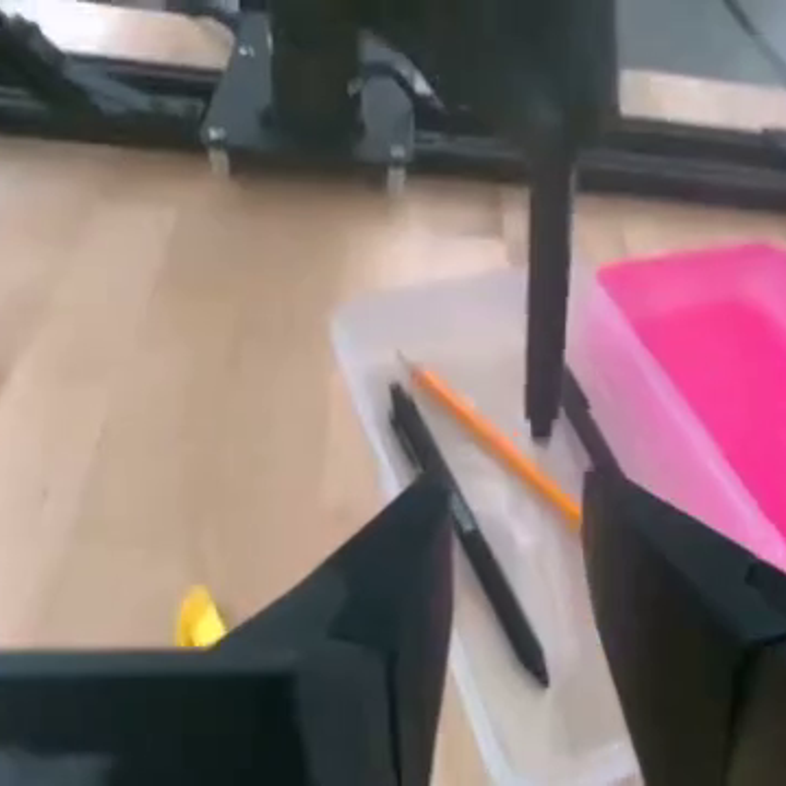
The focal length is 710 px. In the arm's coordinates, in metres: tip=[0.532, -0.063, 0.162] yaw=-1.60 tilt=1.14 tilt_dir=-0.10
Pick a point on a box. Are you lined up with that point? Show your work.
Box: pixel (688, 463)
Where the gripper would land if lowered straight down: below the picture
Error right in the picture ≈ 0.108 m
Error up in the picture ≈ 0.127 m
Picture right, in the arm's axes = (cos(yaw), sin(yaw)) = (cos(-1.60), sin(-1.60)) = (-0.029, -1.000)
Picture up, in the arm's axes = (-sin(yaw), cos(yaw)) = (1.000, -0.029)
Move = error right * picture right + error up * picture up = 0.108 * (-0.029, -1.000) + 0.127 * (1.000, -0.029) = (0.124, -0.112) m
New position = tip + move = (0.532, -0.063) + (0.124, -0.112) = (0.656, -0.175) m
Length of the move = sqrt(0.124^2 + (-0.112)^2) = 0.167 m
Lined up (within 0.02 m)? 0.167 >= 0.02, so no
